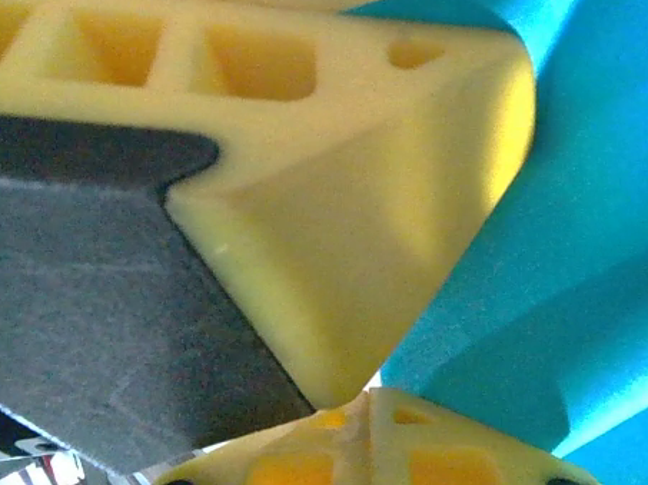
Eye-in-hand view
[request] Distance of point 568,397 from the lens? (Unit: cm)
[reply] 6.6 cm or so.
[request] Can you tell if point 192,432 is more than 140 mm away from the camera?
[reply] No.
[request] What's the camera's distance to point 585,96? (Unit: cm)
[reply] The camera is 5.8 cm from point 585,96.
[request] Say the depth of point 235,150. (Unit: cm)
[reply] Depth: 3.9 cm.
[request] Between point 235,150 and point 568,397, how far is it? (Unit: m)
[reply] About 0.051 m.
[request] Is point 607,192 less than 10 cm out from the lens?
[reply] Yes.
